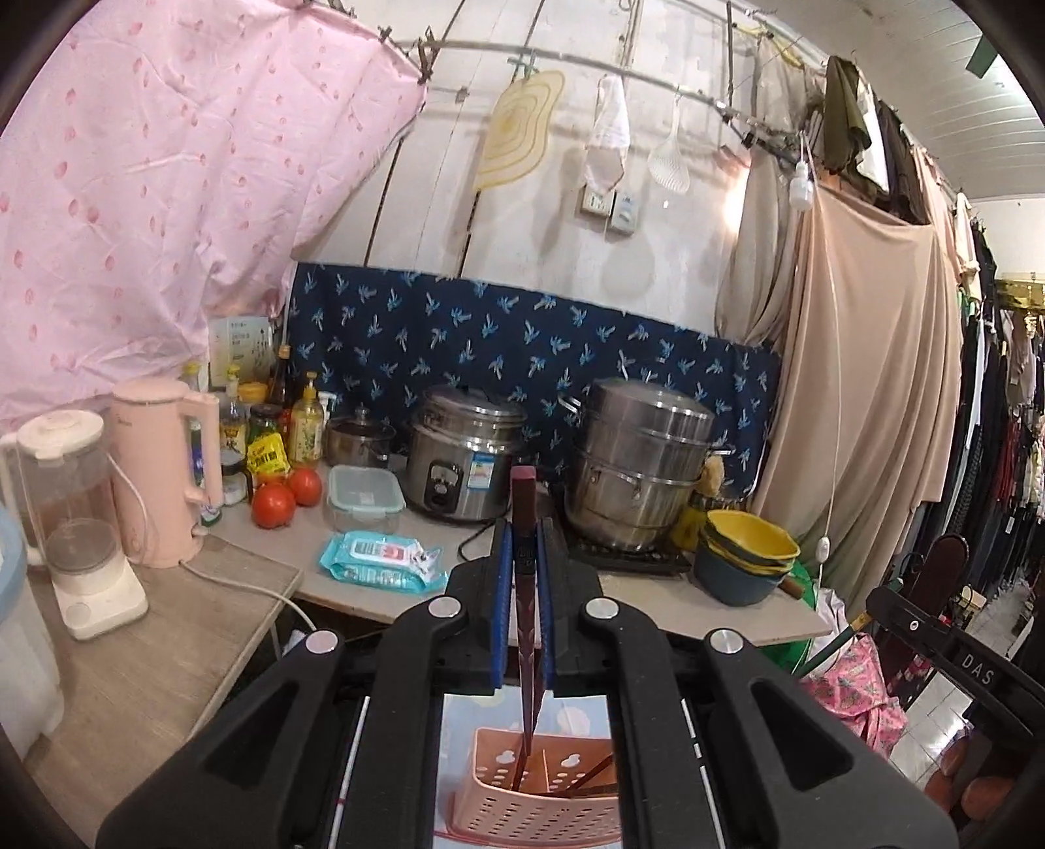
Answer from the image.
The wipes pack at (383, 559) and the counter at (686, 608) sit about 0.564 meters from each other.
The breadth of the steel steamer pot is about 0.271 meters.
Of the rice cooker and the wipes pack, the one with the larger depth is the rice cooker.
